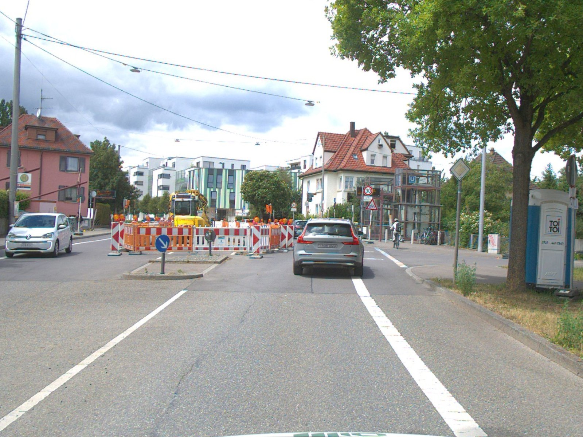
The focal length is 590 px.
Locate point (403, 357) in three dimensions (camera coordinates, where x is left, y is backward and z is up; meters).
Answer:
(-1.24, -6.49, -1.47)

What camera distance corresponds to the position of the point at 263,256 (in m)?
22.1

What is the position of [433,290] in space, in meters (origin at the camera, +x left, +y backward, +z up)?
(-3.07, -12.64, -1.49)

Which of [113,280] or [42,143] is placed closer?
[113,280]

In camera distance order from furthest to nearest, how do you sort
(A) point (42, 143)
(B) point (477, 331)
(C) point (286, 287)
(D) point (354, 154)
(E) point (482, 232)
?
1. (D) point (354, 154)
2. (A) point (42, 143)
3. (E) point (482, 232)
4. (C) point (286, 287)
5. (B) point (477, 331)

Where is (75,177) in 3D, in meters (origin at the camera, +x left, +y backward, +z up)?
(21.89, -60.31, 3.94)

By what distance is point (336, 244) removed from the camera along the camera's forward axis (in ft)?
56.1

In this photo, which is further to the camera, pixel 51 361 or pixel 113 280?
pixel 113 280

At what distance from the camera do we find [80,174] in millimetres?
60564

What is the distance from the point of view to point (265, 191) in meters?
72.5

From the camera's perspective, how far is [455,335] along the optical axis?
7786 mm

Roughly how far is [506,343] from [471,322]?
4.97ft

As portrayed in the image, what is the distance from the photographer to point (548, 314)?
9.20m

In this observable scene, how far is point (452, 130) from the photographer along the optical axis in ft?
53.3

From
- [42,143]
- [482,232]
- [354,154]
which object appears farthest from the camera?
[354,154]

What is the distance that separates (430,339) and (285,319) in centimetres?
230

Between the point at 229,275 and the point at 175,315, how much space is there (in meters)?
6.38

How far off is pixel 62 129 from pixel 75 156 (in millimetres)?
4258

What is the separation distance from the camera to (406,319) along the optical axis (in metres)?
8.89

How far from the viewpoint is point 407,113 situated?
48.4 ft

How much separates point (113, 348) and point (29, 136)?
5846 centimetres

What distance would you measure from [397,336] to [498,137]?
7146 millimetres

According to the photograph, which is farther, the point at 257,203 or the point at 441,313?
the point at 257,203
